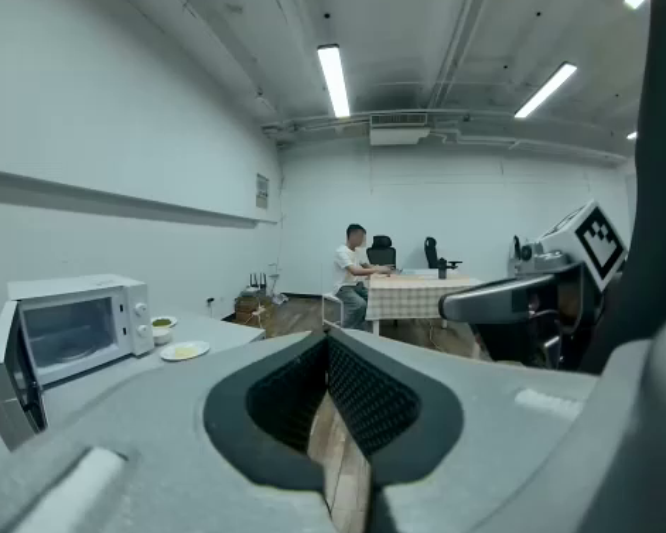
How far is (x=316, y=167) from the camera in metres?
3.846

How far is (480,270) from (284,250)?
3.757m

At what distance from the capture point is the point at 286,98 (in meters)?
2.567

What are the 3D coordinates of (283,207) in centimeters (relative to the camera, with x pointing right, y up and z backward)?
(-98.2, 115.7, -404.2)

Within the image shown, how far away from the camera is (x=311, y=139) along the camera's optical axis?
3773 millimetres

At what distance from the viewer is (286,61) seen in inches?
71.89

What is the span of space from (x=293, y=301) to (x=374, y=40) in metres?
4.150

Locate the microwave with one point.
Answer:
[74, 328]

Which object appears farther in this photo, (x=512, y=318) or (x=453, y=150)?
(x=453, y=150)

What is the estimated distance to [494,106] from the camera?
266.1 cm

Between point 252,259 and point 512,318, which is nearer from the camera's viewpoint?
point 512,318

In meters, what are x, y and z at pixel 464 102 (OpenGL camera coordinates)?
(2.333, 2.726, -2.692)

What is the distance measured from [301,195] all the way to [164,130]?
9.040 ft

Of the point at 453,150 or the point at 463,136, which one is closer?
the point at 463,136

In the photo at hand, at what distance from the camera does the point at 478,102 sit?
2.630 meters

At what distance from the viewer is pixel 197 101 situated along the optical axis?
162.7cm

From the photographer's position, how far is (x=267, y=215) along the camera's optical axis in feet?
11.822

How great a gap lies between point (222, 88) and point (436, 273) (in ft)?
11.385
